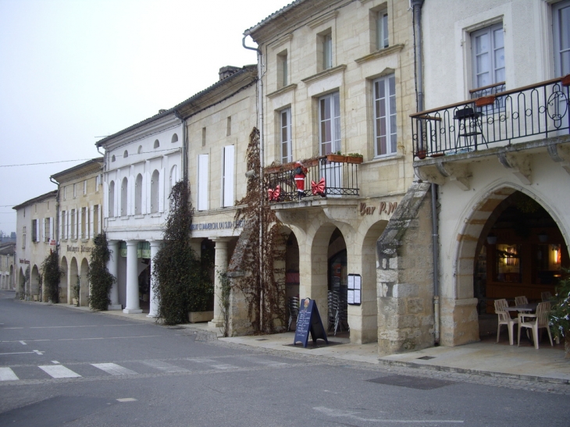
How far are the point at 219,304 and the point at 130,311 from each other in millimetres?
9417

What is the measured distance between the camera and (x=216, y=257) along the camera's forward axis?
65.6 feet

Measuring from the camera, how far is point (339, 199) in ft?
43.9

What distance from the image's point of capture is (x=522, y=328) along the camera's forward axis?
13102mm

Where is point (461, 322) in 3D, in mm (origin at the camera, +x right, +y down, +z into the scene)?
(3380, 2089, 11625)

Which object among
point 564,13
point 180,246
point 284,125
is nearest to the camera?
point 564,13

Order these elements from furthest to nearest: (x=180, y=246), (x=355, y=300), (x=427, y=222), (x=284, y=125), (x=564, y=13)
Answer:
(x=180, y=246), (x=284, y=125), (x=355, y=300), (x=427, y=222), (x=564, y=13)

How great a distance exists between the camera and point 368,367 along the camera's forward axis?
35.8 ft

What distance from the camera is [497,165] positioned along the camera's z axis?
34.9ft

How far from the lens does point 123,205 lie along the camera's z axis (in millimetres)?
28250

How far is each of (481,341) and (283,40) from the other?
9308mm

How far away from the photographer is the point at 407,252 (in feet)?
37.4

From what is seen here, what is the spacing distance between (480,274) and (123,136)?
17.3 meters

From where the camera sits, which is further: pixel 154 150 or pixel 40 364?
pixel 154 150

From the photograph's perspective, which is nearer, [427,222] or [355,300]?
[427,222]

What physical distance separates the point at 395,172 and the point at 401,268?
7.97 ft

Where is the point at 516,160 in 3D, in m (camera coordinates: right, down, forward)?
(3.71, -0.85, 9.74)

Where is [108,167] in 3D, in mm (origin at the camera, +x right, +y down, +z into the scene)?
(-8782, -2288, 30203)

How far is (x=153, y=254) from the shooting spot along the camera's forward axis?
24.2m

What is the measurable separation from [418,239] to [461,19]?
4158 mm

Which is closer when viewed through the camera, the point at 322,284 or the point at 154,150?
the point at 322,284

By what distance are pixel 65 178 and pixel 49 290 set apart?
282 inches

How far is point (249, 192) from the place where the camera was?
1772 cm
